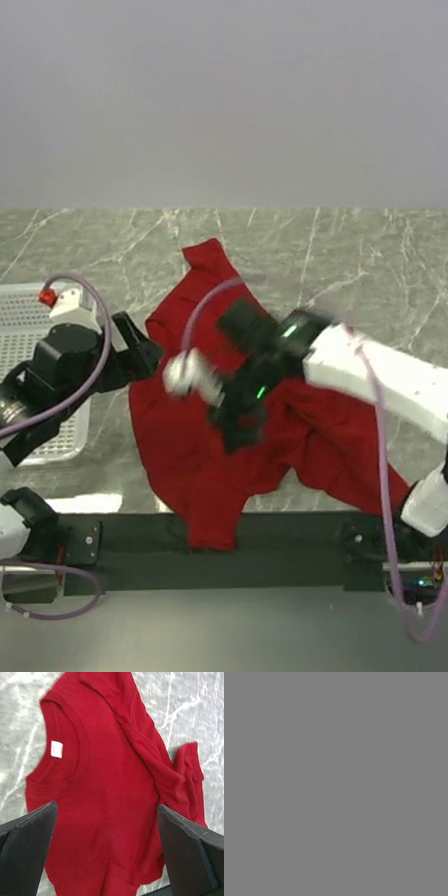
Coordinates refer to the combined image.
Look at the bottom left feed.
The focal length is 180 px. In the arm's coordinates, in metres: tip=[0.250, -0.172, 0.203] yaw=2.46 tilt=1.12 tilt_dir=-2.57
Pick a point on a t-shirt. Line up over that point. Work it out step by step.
T-shirt: pixel (105, 780)
Where the gripper would land: (50, 809)
Gap right in the picture ≈ 0.102 m
Gap up in the picture ≈ 0.061 m
Picture right, in the arm's axes = (cos(yaw), sin(yaw)) = (cos(2.46), sin(2.46)) = (-0.777, 0.630)
Picture up, in the arm's axes = (-sin(yaw), cos(yaw)) = (-0.630, -0.777)
Move = gap right · picture right + gap up · picture up = 0.102 · (-0.777, 0.630) + 0.061 · (-0.630, -0.777) = (-0.118, 0.017) m
Target = tip + move = (0.250, -0.172) + (-0.118, 0.017) = (0.132, -0.155) m
Length of the move = √((-0.118)² + 0.017²) = 0.119 m
Lined up before moving (within 0.02 m)? 0.119 ≥ 0.02, so no
